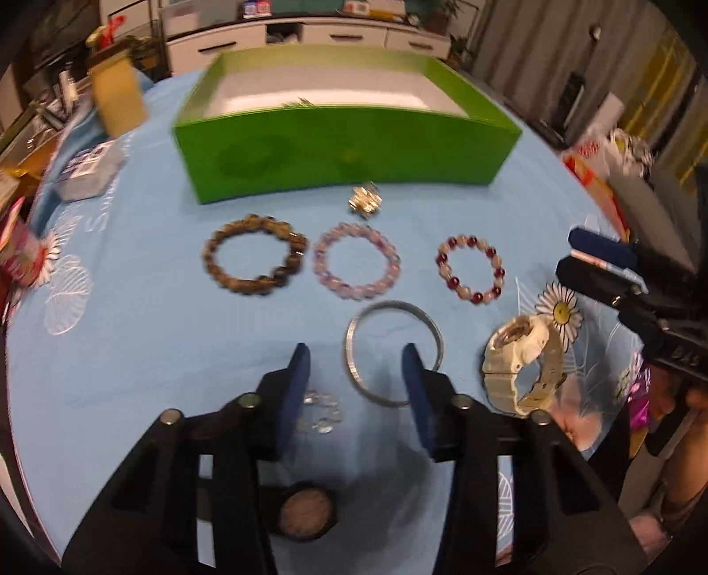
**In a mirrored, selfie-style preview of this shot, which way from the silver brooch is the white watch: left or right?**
left

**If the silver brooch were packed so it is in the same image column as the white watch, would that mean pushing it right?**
yes

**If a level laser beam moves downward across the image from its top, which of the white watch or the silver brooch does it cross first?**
the silver brooch

